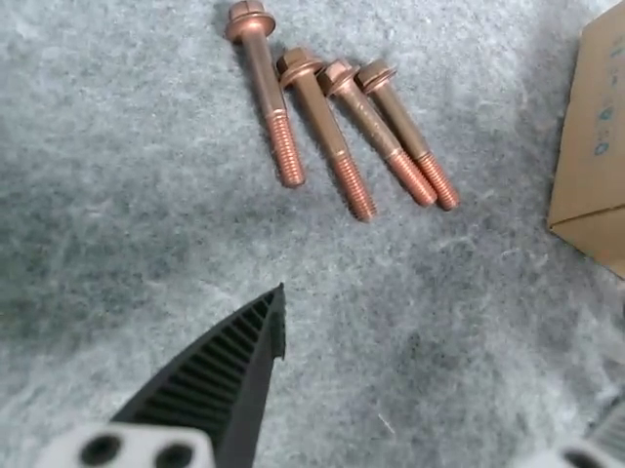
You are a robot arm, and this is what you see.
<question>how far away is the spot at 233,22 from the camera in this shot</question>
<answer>The camera is 6.9 inches from the spot at 233,22.</answer>
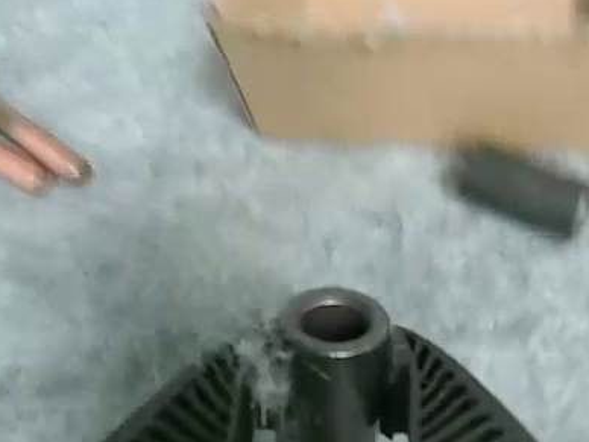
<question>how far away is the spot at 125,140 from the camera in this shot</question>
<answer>The camera is 9.5 inches from the spot at 125,140.</answer>
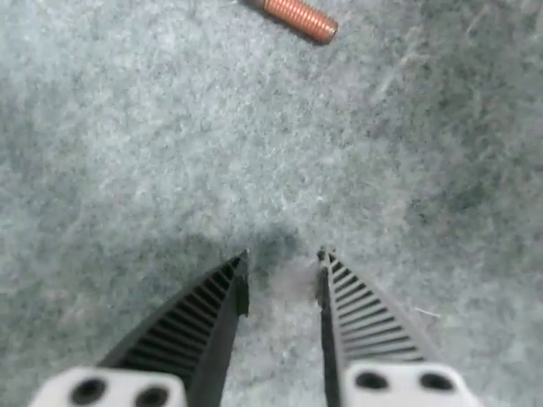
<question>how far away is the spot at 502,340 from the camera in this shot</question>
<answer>The camera is 5.2 inches from the spot at 502,340.</answer>
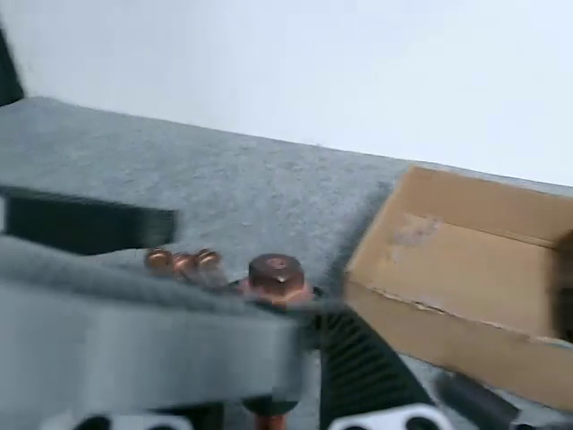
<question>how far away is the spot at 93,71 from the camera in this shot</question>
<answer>The camera is 23.5 inches from the spot at 93,71.</answer>
